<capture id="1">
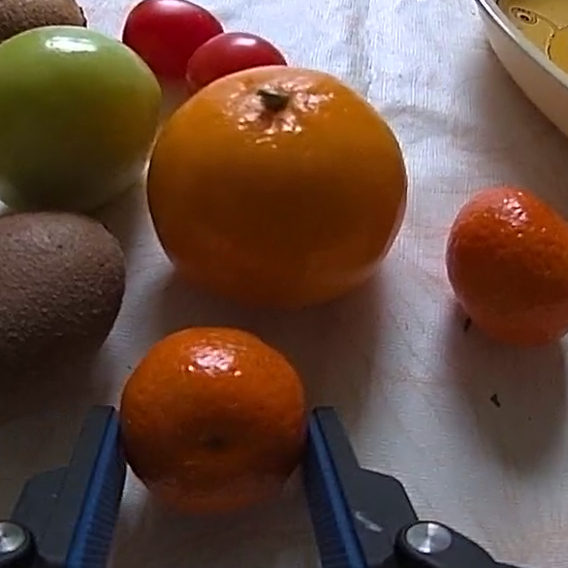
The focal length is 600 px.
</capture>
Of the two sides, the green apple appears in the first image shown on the left.
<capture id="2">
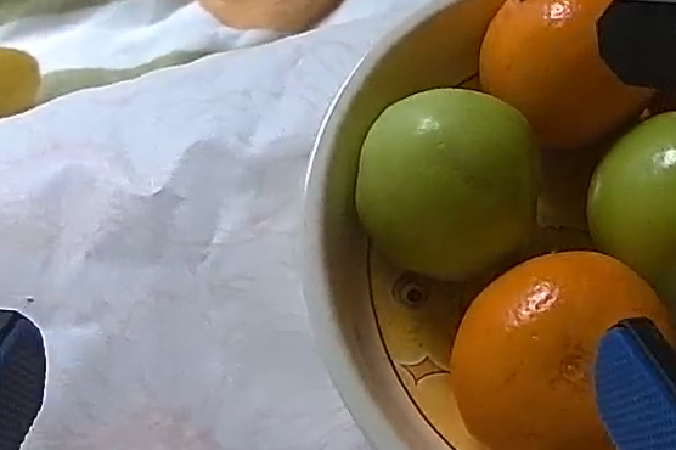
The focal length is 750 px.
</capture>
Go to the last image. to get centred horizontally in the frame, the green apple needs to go left.
